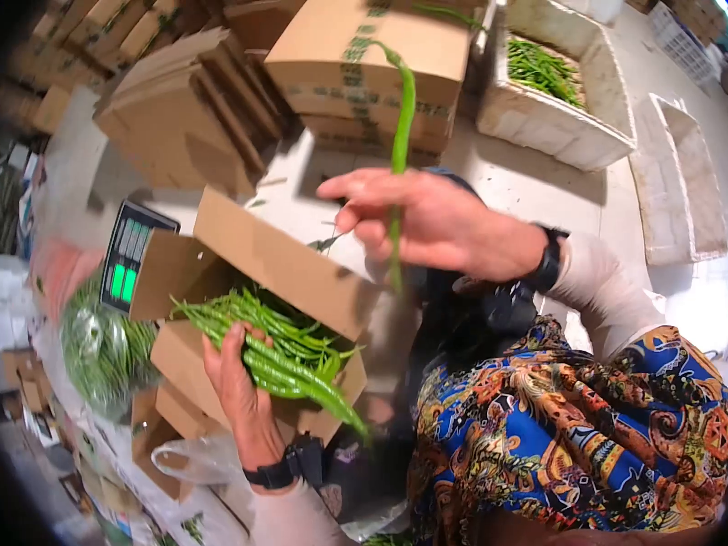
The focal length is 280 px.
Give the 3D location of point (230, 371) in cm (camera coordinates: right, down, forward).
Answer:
(-14.8, 10.9, 26.8)

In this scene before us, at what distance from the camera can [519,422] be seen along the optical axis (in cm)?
21.1

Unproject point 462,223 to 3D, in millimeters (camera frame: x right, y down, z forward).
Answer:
(70, -35, 190)

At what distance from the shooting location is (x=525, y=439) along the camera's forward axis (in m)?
0.19

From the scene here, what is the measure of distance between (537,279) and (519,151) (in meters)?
0.68

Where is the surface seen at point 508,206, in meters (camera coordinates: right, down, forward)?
(0.407, -0.184, 0.696)

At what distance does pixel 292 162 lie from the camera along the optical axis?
761mm

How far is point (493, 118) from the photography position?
0.59m

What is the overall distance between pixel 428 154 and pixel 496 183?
23.5 cm

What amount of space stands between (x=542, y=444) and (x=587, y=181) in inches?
34.94

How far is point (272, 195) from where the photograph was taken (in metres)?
0.77

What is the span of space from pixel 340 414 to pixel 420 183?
25.9cm

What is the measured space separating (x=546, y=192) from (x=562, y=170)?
11.5 cm

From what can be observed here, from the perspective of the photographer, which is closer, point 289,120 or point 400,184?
point 400,184

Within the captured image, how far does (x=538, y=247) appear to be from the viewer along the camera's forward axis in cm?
20.9

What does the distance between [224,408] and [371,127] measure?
1.941 feet

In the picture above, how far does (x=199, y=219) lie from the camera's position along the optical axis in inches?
16.56

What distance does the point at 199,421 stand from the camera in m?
0.55

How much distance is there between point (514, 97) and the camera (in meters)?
0.49
